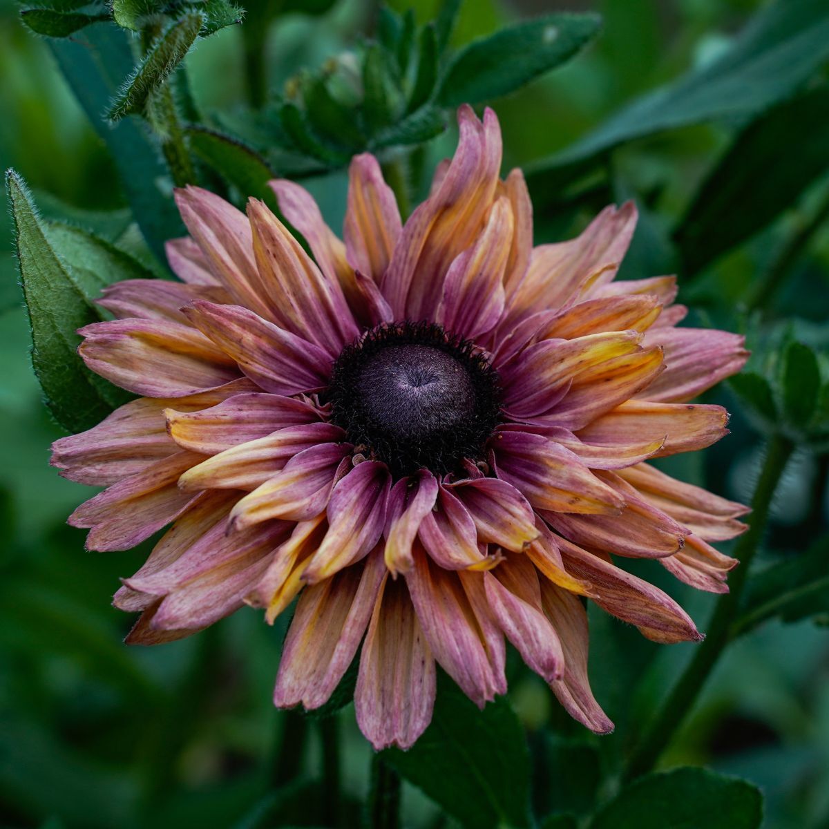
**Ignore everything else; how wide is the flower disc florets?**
2.0 centimeters

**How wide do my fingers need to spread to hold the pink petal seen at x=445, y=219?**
0.8 centimeters

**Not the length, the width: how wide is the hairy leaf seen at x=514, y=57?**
0.9 centimeters

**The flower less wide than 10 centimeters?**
yes

